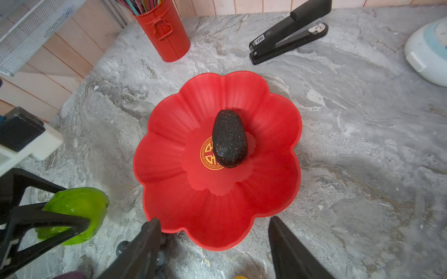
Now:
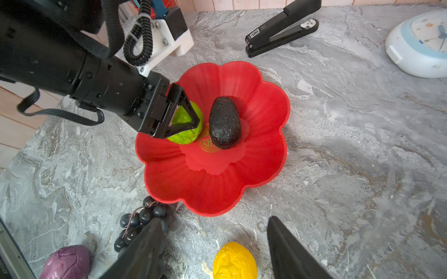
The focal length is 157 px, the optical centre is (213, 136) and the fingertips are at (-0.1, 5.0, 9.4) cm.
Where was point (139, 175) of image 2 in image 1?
[138, 194]
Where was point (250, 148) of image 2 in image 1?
[257, 166]
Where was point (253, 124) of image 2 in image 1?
[260, 139]
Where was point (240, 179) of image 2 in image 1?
[248, 203]
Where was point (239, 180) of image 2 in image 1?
[247, 204]
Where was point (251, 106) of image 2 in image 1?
[258, 119]
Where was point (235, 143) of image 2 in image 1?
[241, 160]
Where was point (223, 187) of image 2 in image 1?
[229, 212]
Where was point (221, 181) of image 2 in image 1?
[226, 203]
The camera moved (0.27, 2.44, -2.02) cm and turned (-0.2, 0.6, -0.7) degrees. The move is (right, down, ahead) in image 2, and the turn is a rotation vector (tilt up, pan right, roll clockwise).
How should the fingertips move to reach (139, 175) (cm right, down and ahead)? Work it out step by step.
In image 1: (138, 194)
Lens distortion: small, but non-square pixels can throw off triangulation
Depth ≈ 30.8 cm
Right of the camera ≈ -14.5 cm
Down from the camera ≈ 7.3 cm
From the fingertips = (right, down, depth) - fingertips = (-14.5, 7.3, 30.8) - (-0.1, 5.0, 9.4) = (-14.4, 2.3, 21.4) cm
Between the fingers? no
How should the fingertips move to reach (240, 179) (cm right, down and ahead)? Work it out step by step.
In image 1: (248, 203)
Lens distortion: small
Corrected for the turn = (248, 203) rotated by (0.2, -0.6, 0.7) degrees = (245, 203)
Shift in y = 203 - 179 = 24 px
Pixels from centre = 203 - 136 = 67 px
Depth = (focal length * move down - pixels from centre * move ahead) / shift = (157 * 2.44 - 67 * (-2.02)) / 24 = (383.08 - (-135.34)) / 24 = 518.42 / 24 = 21.6 cm
Right of the camera ≈ 3.7 cm
Down from the camera ≈ 5.6 cm
From the fingertips = (right, down, depth) - fingertips = (3.7, 5.6, 21.6) - (-0.1, 5.0, 9.4) = (3.8, 0.6, 12.2) cm
Between the fingers? no
